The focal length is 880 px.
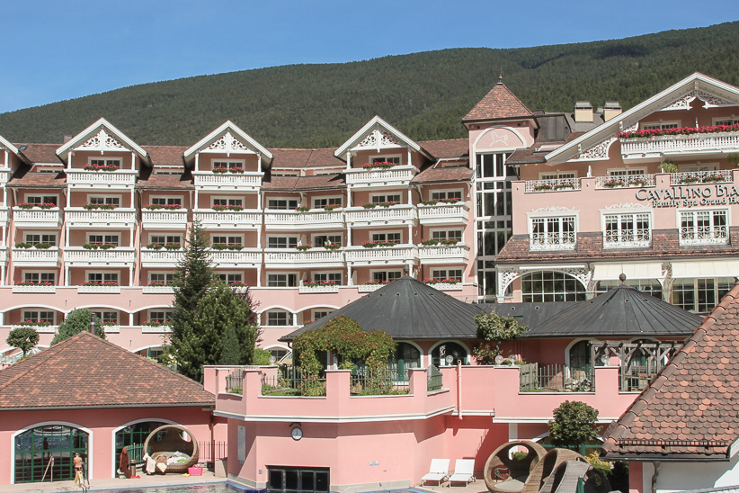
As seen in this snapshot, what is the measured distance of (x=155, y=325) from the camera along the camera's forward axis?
176ft

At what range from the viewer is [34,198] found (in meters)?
59.3

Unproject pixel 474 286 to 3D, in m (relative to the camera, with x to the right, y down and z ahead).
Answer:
(6.04, 2.31, 50.51)

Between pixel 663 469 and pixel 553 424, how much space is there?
54.5 feet

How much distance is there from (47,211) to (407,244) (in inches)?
933

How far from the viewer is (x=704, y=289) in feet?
148

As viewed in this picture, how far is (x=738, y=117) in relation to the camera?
50.3m

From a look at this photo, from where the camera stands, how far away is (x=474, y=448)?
107 ft

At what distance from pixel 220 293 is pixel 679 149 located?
88.4 feet

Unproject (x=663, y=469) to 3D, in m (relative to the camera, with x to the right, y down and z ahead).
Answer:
(4.13, 3.12, 12.27)

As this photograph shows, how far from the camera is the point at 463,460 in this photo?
31652 millimetres

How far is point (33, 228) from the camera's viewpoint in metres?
58.0

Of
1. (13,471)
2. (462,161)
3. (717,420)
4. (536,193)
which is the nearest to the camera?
(717,420)

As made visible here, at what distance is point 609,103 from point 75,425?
44.2 m

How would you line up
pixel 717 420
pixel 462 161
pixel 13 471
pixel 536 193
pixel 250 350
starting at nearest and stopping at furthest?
pixel 717 420
pixel 13 471
pixel 250 350
pixel 536 193
pixel 462 161

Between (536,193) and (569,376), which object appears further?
(536,193)

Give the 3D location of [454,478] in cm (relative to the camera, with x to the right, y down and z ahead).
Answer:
(296, 806, 3044)

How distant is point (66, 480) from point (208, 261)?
24949mm

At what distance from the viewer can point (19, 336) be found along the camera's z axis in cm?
4927

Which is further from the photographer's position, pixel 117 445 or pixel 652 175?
pixel 652 175

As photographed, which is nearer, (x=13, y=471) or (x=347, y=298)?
(x=13, y=471)

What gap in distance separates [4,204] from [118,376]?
2934 centimetres

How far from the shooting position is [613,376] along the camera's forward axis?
29.1m
